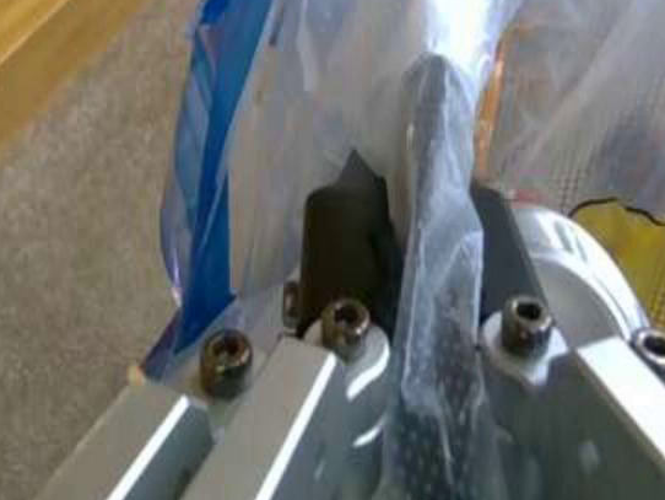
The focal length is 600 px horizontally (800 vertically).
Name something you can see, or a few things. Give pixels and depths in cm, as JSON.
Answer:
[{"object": "crinkly printed bag liner", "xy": [614, 43], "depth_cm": 21.5}]

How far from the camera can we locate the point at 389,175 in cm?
13.6

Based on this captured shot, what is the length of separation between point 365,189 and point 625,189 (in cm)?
16.3

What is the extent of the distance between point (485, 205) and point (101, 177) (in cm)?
46.8

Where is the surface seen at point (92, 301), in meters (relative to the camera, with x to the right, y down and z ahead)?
(-0.197, 0.031, 0.498)

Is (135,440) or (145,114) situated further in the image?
(145,114)

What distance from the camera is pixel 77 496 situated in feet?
0.253

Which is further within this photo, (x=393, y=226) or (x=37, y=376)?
(x=37, y=376)

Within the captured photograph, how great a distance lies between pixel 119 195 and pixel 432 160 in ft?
1.513

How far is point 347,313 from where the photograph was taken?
106 mm

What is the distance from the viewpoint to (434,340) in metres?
0.109

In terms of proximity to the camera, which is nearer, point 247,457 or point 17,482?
point 247,457

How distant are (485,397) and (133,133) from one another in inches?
19.85

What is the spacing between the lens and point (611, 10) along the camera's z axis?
0.207 metres

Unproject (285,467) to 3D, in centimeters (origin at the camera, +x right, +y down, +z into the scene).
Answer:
(-0.6, 2.1, 7.8)

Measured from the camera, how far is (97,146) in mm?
532

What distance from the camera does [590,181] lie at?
0.246 metres

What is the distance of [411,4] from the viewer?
136 millimetres
